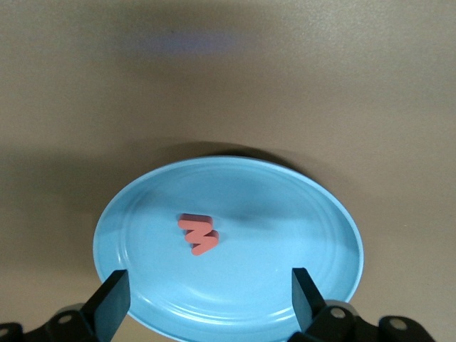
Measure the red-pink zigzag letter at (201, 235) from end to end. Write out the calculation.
Real size ≈ 3.2 cm
Endpoints: (191, 214), (209, 250)
Apparent size = √((209 - 191)² + (250 - 214)²) = 40 px
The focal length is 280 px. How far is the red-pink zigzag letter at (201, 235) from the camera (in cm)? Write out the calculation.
Depth = focal length · real size / apparent size = 280 · 3.2 / 40 = 22.4 cm
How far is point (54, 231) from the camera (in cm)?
22.4
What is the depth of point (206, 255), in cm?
22.1
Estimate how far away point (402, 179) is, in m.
0.19
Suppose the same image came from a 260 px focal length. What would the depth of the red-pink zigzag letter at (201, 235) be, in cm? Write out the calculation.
Depth = focal length · real size / apparent size = 260 · 3.2 / 40 = 20.8 cm
